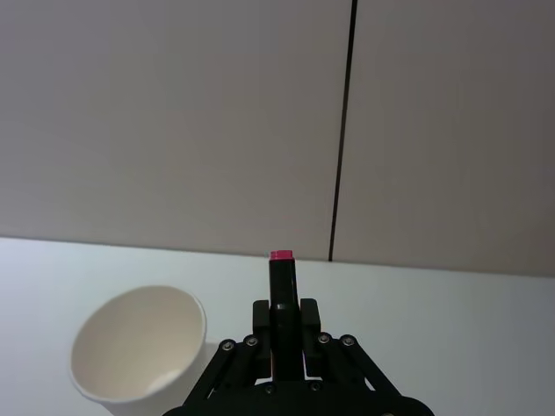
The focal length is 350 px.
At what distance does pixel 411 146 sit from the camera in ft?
1.07

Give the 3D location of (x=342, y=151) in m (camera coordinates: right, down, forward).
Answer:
(0.064, -0.055, 0.339)

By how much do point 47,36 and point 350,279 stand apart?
1.289 ft

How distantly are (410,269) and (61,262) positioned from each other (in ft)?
1.46

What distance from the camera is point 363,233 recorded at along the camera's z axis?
401 millimetres

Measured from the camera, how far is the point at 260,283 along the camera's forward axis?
1.351 feet

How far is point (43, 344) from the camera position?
355 mm

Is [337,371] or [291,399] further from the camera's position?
[337,371]

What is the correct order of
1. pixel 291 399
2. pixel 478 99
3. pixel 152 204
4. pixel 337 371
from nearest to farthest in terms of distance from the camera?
1. pixel 291 399
2. pixel 337 371
3. pixel 478 99
4. pixel 152 204

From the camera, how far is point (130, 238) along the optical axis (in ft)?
1.50

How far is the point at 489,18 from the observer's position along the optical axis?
0.832 ft

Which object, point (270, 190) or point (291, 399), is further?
point (270, 190)

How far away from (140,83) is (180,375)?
256mm

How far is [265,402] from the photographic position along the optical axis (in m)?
0.11

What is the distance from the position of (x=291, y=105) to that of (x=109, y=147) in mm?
203

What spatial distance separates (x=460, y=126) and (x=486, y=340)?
218 mm

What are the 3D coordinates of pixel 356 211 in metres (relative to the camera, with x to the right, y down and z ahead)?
(0.087, 0.004, 0.383)

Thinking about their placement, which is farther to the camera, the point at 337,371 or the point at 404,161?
the point at 404,161

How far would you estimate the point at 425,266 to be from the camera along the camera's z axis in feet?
1.38

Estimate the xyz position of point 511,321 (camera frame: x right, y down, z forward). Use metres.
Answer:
(0.249, 0.121, 0.366)

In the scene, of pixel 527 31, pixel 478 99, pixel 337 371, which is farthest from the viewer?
pixel 478 99

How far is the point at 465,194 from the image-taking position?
0.35m

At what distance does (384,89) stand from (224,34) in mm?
143
